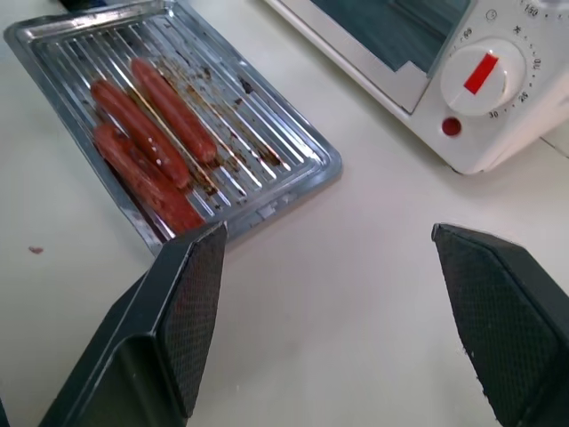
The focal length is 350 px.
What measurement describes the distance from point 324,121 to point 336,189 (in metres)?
0.07

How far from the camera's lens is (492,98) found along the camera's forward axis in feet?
0.62

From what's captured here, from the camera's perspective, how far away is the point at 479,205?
257 millimetres

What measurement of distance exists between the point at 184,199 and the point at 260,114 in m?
0.10

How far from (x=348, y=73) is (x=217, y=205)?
0.15 metres

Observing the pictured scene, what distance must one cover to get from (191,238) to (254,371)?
4.27 inches

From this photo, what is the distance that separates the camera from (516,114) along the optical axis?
0.646 ft

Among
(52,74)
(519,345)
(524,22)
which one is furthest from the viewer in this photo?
(52,74)

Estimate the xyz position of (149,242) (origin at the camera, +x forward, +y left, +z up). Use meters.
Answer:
(0.194, 0.072, -0.016)

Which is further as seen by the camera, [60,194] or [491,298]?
[60,194]

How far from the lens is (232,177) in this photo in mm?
229

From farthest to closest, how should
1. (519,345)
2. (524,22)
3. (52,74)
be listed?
(52,74) → (524,22) → (519,345)

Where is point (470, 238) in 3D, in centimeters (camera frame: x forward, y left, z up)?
(8.1, -4.5, -0.6)

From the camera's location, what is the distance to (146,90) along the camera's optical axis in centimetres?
25.2

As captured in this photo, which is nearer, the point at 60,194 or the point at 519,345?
the point at 519,345

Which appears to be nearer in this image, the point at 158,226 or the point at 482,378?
the point at 482,378

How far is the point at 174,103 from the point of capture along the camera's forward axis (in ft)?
0.80

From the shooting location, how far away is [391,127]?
0.29 meters

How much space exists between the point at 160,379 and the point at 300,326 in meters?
0.13

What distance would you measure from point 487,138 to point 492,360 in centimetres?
18.2

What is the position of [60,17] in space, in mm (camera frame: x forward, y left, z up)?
(275, 174, 155)

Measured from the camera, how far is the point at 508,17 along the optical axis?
173 mm

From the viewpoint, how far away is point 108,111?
23.4 centimetres
